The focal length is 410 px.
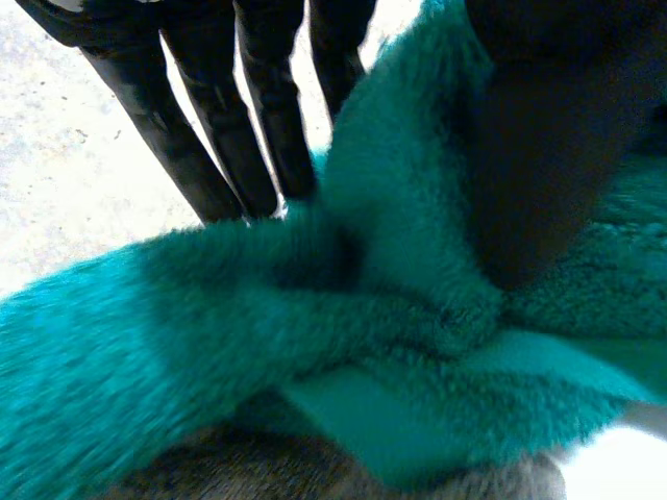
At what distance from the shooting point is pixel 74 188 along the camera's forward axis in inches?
16.03

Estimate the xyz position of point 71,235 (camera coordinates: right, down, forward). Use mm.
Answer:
(-268, -18, 413)

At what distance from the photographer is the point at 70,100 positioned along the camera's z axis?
1.284ft

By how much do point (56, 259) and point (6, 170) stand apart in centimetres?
9.4

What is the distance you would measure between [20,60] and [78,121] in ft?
0.208

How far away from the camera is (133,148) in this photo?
42.8cm

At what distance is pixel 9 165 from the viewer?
377 mm

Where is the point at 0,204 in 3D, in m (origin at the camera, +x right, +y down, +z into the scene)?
(-0.313, -0.046, 0.380)

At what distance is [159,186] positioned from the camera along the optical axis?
448mm

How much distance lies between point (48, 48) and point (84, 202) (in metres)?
0.144

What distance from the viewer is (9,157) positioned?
376mm

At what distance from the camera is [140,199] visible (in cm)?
44.0

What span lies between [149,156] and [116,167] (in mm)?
35

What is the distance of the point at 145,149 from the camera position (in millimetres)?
432

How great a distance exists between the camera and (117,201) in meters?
0.429

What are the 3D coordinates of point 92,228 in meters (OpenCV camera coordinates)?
(-0.252, -0.026, 0.422)

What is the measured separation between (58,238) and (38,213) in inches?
1.17

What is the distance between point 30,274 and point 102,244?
2.76 inches
